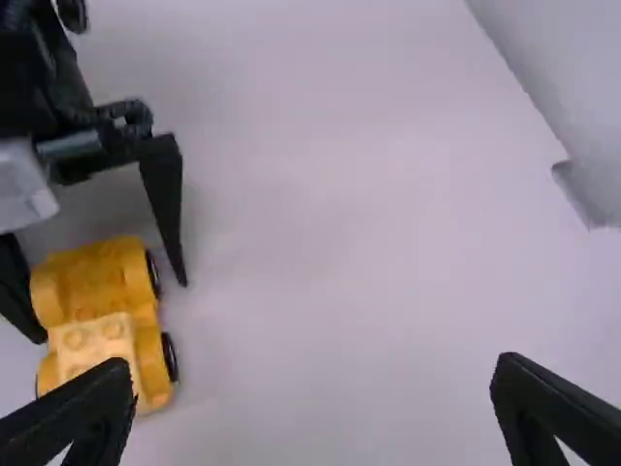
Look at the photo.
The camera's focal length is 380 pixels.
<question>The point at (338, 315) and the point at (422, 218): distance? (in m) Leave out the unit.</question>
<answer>0.102</answer>
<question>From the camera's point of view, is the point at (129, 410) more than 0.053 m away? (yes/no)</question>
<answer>Yes</answer>
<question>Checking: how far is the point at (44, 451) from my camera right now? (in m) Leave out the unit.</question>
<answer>0.065</answer>
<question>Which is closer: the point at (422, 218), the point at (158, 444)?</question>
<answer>point at (158, 444)</answer>
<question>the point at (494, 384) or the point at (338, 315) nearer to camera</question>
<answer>point at (494, 384)</answer>
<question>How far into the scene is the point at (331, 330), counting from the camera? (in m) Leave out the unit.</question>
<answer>0.241</answer>
